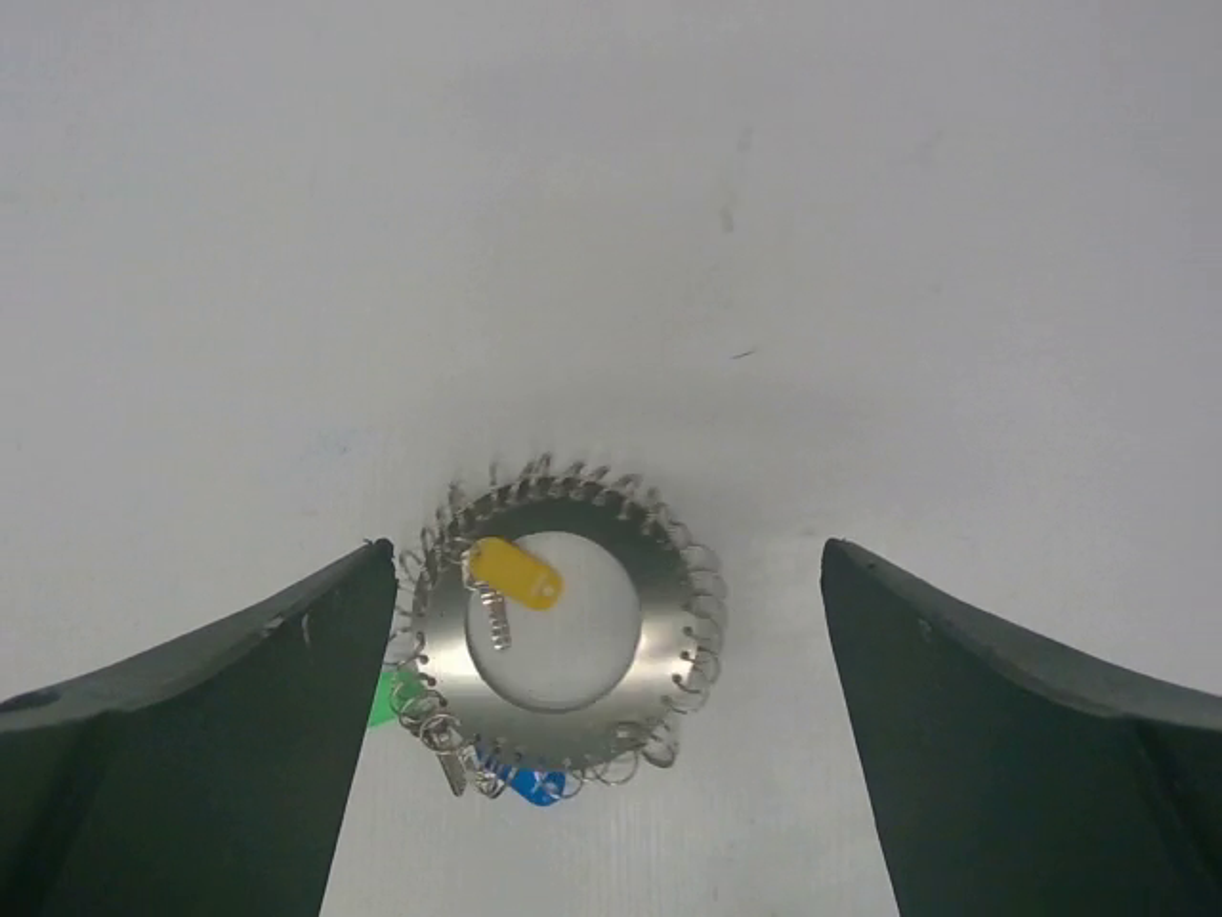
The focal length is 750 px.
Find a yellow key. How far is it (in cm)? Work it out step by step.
Position in the image: (499, 564)
Endpoints: (471, 550), (559, 597)
Apparent size = √((559 - 471)² + (597 - 550)²) = 100 px
True size ≈ 5.1 cm
Distance = focal length · true size / apparent size = 750 · 5.1 / 100 = 38.2 cm
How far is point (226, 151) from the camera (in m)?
0.421
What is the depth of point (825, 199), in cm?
39.0
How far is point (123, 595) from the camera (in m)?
0.396
